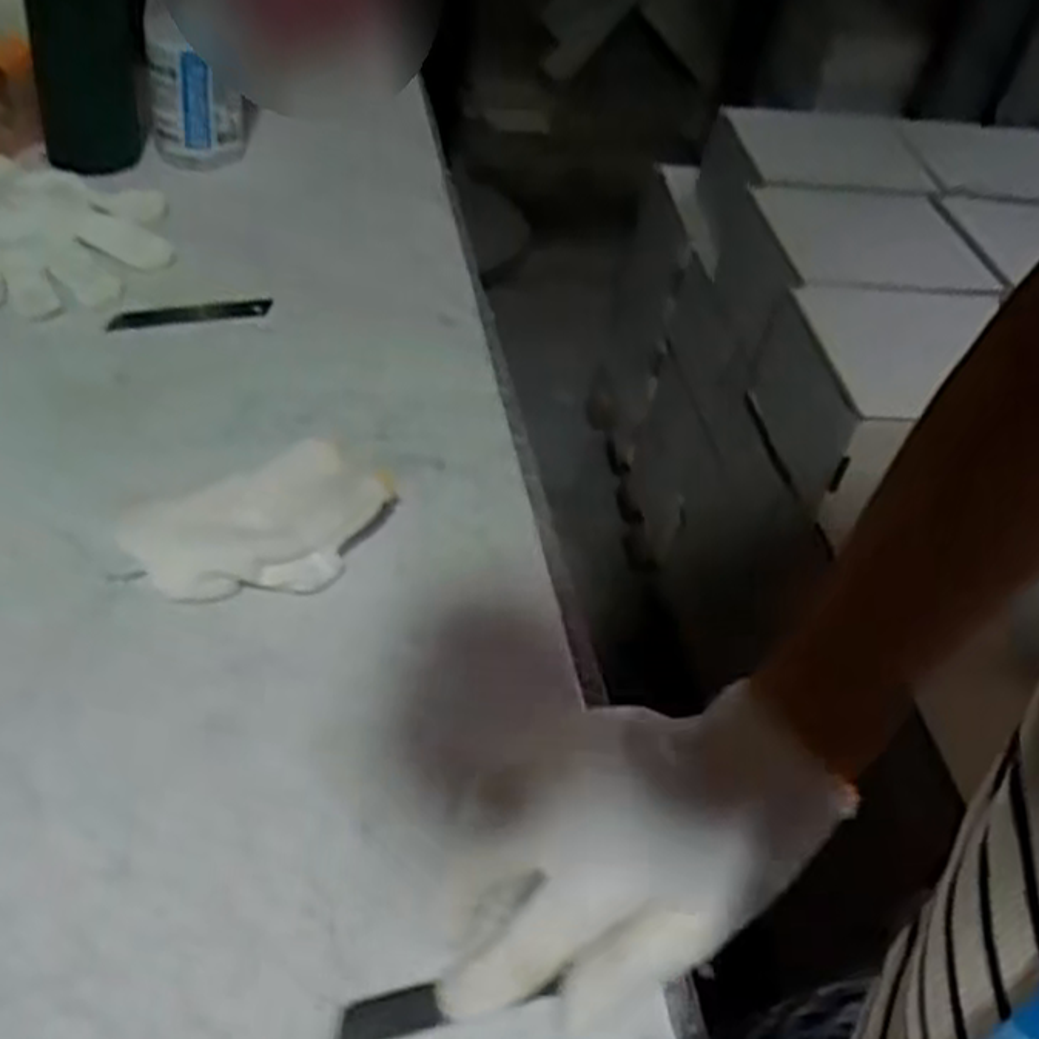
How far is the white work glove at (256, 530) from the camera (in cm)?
54.5
